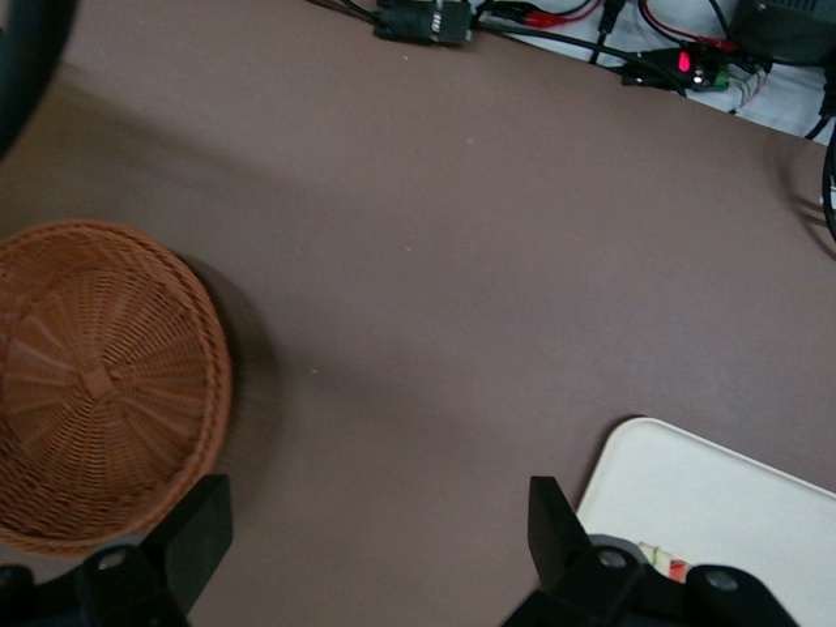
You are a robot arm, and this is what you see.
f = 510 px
Q: From the fingertips, how far forward (along the gripper axis) is the basket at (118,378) (mm)? Use a full sentence.
A: In the pointing direction, the distance still to close between the jaws and the basket is 303 millimeters.
Q: If you want to line up with the basket, is it a left or a right move? Use a full sentence.
A: The lateral correction needed for the basket is to the left.
